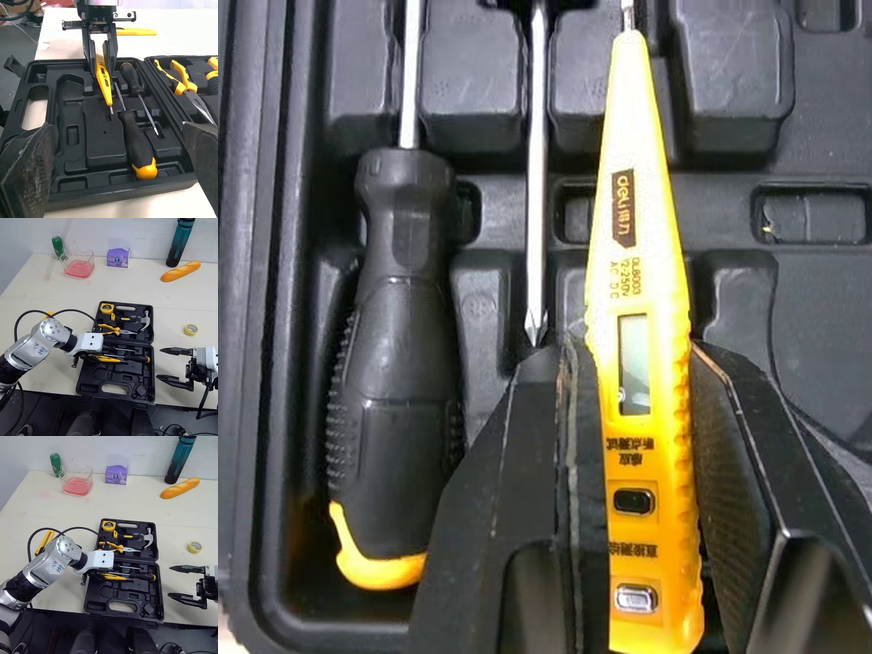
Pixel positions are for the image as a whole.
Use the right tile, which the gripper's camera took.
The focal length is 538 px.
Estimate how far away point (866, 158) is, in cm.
12.0
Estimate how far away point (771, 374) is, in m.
0.108
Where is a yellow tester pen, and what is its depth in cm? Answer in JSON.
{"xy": [634, 293], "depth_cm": 9.8}
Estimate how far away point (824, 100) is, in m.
0.122
